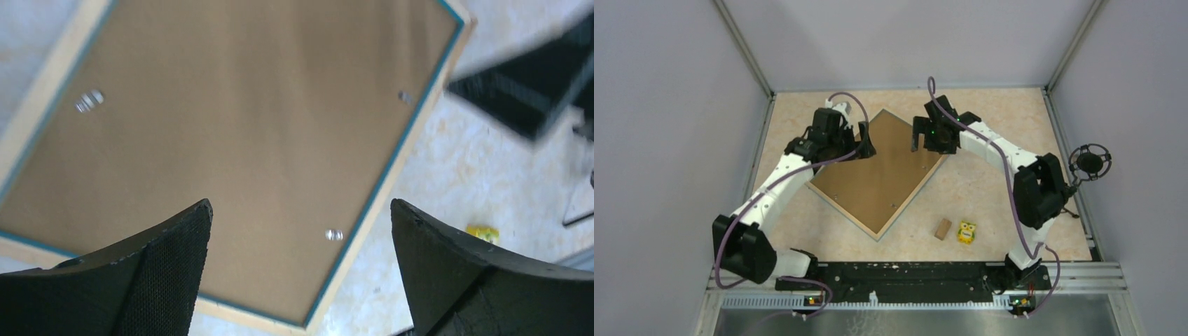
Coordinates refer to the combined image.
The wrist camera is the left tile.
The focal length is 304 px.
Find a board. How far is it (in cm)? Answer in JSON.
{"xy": [231, 120], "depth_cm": 29.6}
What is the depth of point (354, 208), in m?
0.363
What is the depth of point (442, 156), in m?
0.402
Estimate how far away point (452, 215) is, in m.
0.425
